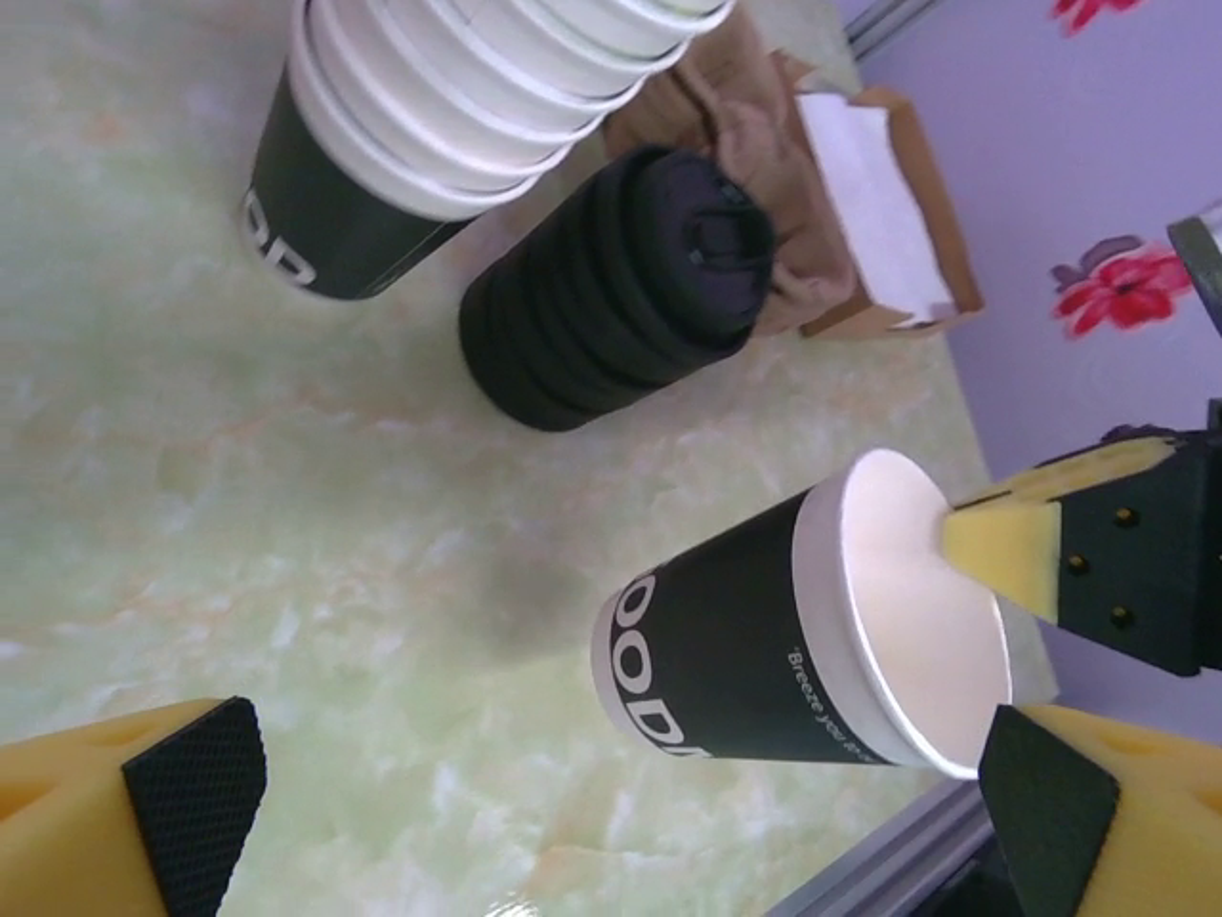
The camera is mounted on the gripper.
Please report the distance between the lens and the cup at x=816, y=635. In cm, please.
approx. 18.4 centimeters
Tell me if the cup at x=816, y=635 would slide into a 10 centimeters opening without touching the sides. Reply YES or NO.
YES
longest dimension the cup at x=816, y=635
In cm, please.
approx. 10.9 centimeters
